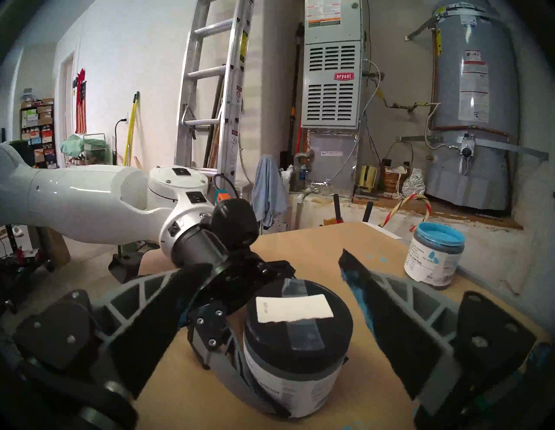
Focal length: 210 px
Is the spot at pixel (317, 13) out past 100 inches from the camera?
No.
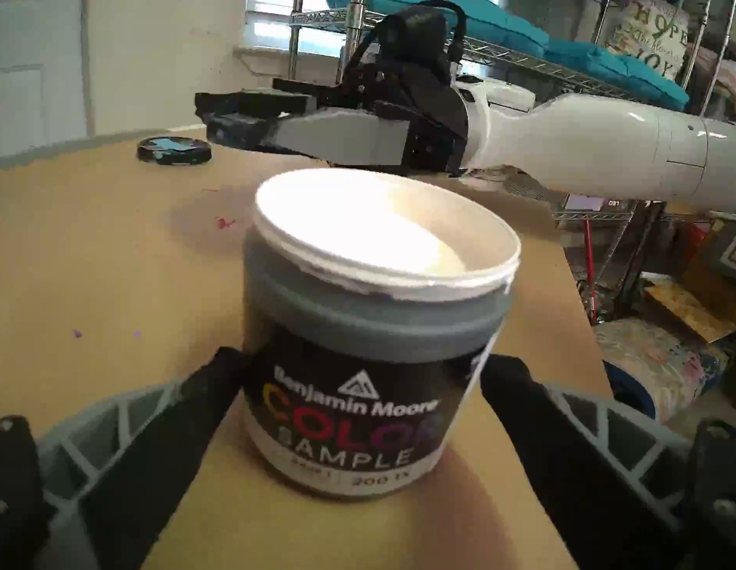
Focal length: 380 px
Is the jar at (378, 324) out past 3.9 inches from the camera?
No.
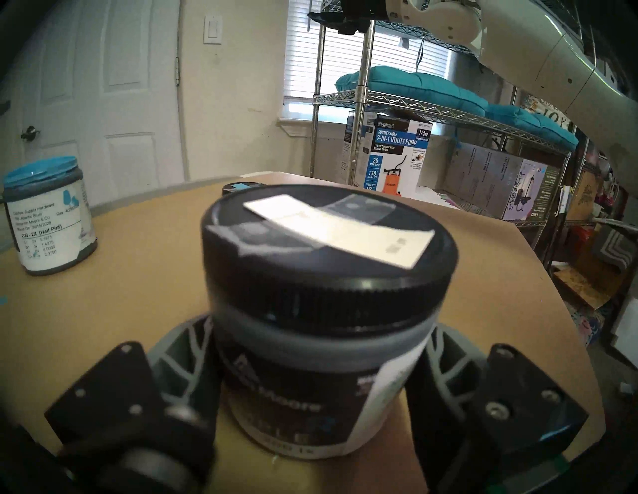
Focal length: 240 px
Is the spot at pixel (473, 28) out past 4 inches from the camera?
Yes.
